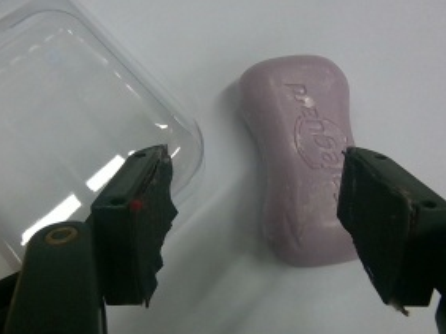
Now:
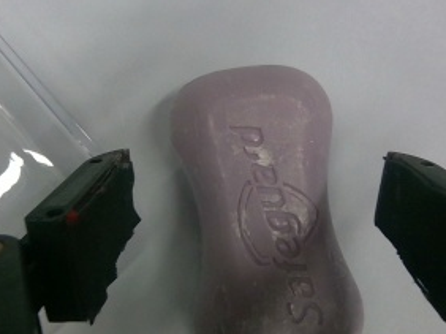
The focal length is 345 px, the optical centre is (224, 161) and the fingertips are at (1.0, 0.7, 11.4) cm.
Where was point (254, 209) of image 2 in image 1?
[305, 133]
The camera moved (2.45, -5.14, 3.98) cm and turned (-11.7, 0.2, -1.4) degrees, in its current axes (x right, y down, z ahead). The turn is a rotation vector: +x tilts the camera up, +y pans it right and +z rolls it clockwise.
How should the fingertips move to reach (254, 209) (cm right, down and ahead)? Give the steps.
Same point in image 1: (305, 133)
Lens distortion: small
With the camera's turn undone = (305, 133) rotated by (11.7, -0.2, 1.4) degrees = (308, 62)
Disparity in y = 62 - 209 = -147 px
Pixels from centre = 62 - 161 = -99 px
Depth = (focal length * move down - pixels from centre * move ahead) / disparity = (345 * (-5.14) - (-99) * 3.98) / (-147) = (-1773.3 - (-394.02)) / (-147) = -1379.28 / (-147) = 9.4 cm
Right of the camera = (x - centre x) * depth / focal length = (254 - 224) * 9.4 / 345 = 0.8 cm
Down from the camera = (y - centre y) * depth / focal length = (209 - 161) * 9.4 / 345 = 1.3 cm
From the fingertips = (right, down, depth) - fingertips = (0.8, 1.3, 9.4) - (1.0, 0.7, 11.4) = (-0.2, 0.6, -2.0) cm
Is that point where the fingertips would close? yes
